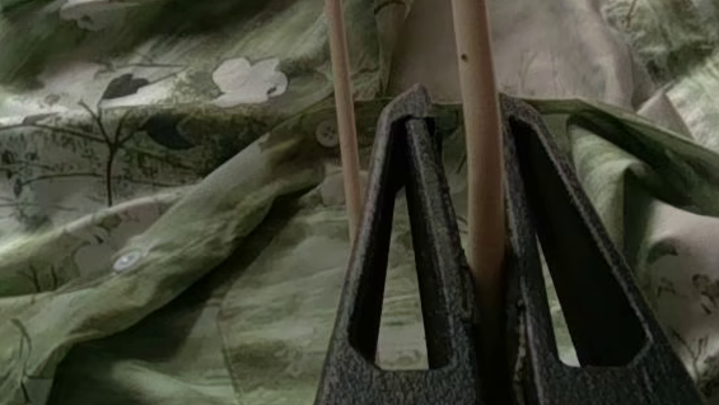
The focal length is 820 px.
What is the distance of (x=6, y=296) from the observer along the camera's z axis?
1.172 ft

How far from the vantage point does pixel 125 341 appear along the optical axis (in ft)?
1.072

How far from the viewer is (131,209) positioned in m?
0.363

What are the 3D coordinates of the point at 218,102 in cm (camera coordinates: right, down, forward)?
(-6.6, -4.8, 38.5)

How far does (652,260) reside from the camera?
256 mm

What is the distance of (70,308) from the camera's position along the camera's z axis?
32.6 cm

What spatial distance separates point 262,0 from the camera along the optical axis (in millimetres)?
433

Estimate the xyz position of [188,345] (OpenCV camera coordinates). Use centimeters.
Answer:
(-6.6, 5.5, 32.5)

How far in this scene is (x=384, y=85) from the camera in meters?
0.370

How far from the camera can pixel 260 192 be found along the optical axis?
0.347 meters

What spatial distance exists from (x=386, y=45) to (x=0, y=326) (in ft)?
0.674

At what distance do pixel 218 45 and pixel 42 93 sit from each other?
101 millimetres

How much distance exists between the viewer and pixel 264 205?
0.345 meters

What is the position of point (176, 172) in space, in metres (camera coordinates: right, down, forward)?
(-0.085, -0.015, 0.384)
